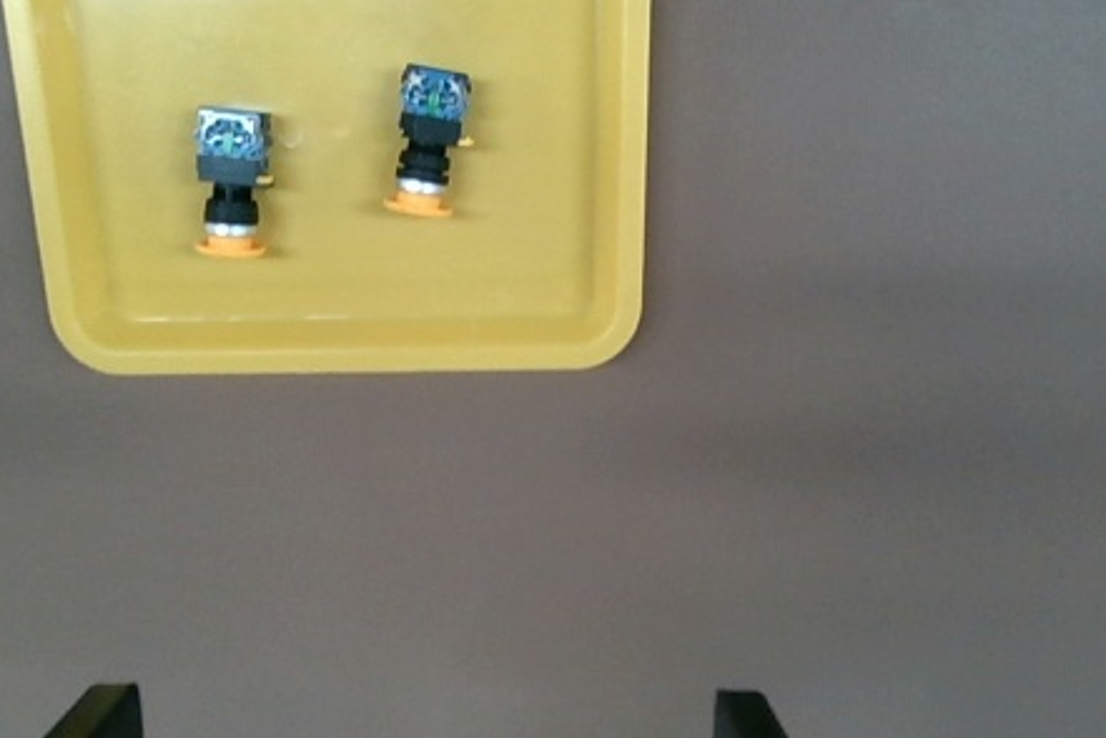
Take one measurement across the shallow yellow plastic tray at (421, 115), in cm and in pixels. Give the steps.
Real span ≈ 33.2 cm
Opposite edges: (23, 120), (645, 113)
Span in the image = √((645 - 23)² + (120 - 113)²) = 622 px
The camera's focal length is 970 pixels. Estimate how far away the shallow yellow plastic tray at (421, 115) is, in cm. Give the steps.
Depth = focal length · real span / span in the image = 970 · 33.2 / 622 = 51.8 cm
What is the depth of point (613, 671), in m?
0.64
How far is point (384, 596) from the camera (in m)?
0.63
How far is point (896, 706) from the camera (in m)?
0.65
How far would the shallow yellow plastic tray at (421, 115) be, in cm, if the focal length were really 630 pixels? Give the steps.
Depth = focal length · real span / span in the image = 630 · 33.2 / 622 = 33.6 cm
